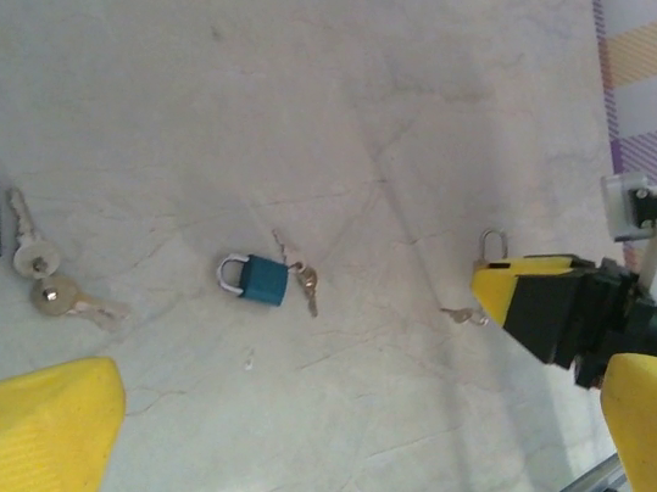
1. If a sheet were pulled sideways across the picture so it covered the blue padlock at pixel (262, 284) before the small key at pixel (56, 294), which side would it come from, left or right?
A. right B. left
A. right
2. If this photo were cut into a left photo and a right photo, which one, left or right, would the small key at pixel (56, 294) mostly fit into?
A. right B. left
B. left
